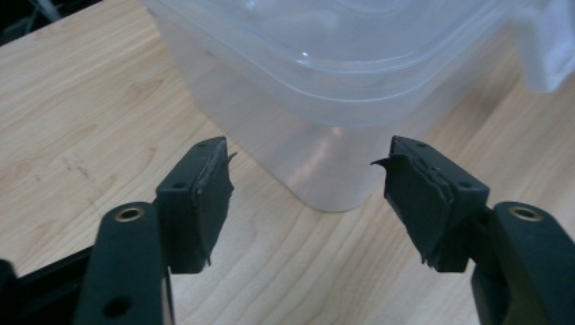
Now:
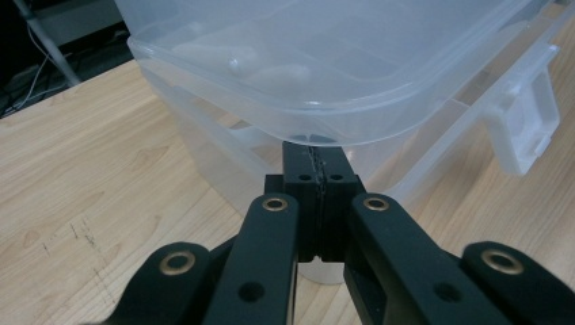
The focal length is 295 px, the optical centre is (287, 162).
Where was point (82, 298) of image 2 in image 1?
[78, 226]
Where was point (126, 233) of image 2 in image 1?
[121, 165]
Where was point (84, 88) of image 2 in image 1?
[71, 22]
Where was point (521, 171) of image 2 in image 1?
[548, 88]
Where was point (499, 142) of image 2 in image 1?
[528, 55]
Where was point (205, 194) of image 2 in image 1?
[202, 126]
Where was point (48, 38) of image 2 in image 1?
out of view
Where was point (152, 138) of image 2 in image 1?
[145, 72]
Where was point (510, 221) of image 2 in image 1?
[527, 152]
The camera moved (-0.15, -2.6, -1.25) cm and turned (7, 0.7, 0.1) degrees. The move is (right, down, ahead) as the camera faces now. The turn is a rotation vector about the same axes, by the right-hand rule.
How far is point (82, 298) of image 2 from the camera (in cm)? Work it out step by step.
In image 1: (78, 226)
Lens distortion: small
Corrected for the turn = (78, 226) rotated by (-7, -0.7, -0.1) degrees = (65, 266)
Parallax in y = 266 - 298 = -32 px
Pixels from centre = 266 - 162 = 104 px
Depth = (focal length × move down - pixels from centre × move ahead) / parallax = (295 × (-2.6) - 104 × (-1.25)) / (-32) = (-767 - (-130)) / (-32) = -637 / (-32) = 19.9 cm
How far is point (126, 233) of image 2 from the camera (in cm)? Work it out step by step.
In image 1: (121, 165)
Lens distortion: small
Corrected for the turn = (121, 165) rotated by (-7, -0.7, -0.1) degrees = (115, 202)
Parallax in y = 202 - 233 = -31 px
Pixels from centre = 202 - 162 = 40 px
Depth = (focal length × move down - pixels from centre × move ahead) / parallax = (295 × (-2.6) - 40 × (-1.25)) / (-31) = (-767 - (-50)) / (-31) = -717 / (-31) = 23.1 cm
